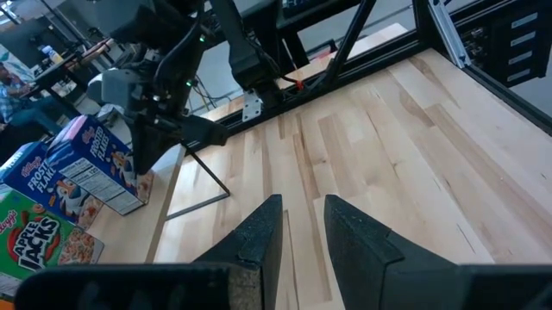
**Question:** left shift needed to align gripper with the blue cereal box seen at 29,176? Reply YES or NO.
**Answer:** YES.

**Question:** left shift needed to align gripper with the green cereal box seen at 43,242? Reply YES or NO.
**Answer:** YES.

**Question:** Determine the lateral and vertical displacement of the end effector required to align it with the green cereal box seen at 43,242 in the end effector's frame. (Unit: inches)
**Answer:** Left by 10.3in; down by 5.1in.

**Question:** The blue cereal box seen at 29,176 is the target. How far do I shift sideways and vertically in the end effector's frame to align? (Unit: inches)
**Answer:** Left by 13.0in; down by 3.5in.

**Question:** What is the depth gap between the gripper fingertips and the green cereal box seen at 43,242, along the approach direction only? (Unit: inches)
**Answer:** 5.8in.

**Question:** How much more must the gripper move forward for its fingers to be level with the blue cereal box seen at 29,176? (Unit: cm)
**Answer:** 22.8cm.

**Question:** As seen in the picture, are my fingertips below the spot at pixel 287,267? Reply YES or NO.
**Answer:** NO.

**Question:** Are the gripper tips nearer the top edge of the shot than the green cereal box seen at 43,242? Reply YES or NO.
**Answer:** YES.

